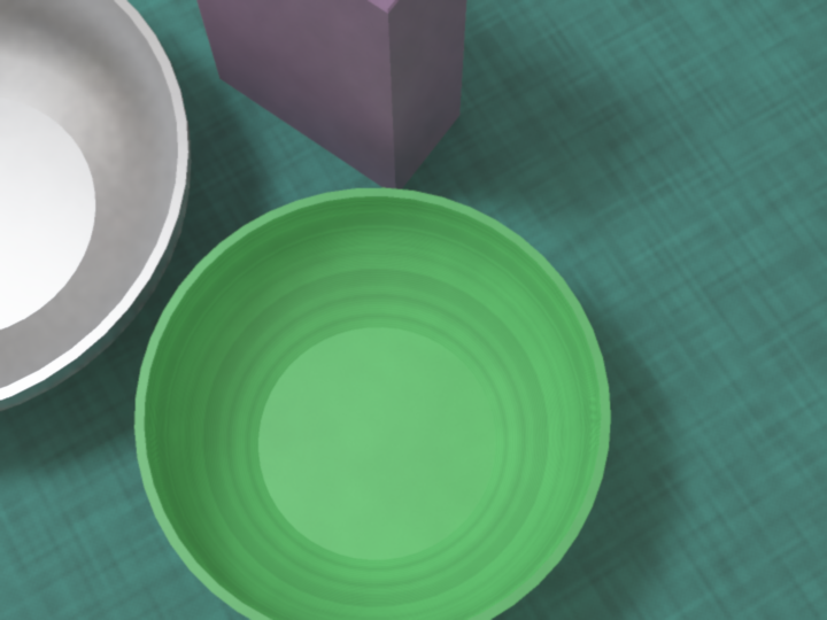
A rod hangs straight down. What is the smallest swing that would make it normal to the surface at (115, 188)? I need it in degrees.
about 26°
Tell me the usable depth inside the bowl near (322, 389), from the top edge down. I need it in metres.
about 0.057 m
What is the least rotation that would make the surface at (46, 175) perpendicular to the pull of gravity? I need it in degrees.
about 0°
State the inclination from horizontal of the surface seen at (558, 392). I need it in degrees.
about 53°
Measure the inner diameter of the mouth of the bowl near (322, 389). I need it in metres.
about 0.171 m
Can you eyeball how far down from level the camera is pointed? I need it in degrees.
about 72°
